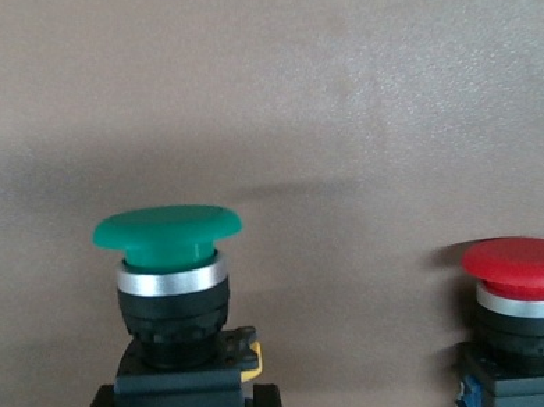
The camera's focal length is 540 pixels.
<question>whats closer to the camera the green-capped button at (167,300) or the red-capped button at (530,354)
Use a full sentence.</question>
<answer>In this photo, of the green-capped button at (167,300) and the red-capped button at (530,354), the one closer to the camera is the green-capped button.</answer>
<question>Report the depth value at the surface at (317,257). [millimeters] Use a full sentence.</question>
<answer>The depth of the surface at (317,257) is 192 millimetres.</answer>
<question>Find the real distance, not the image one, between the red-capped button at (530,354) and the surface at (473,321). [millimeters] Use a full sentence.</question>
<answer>The distance separating the red-capped button at (530,354) and the surface at (473,321) is roughly 27 millimetres.</answer>
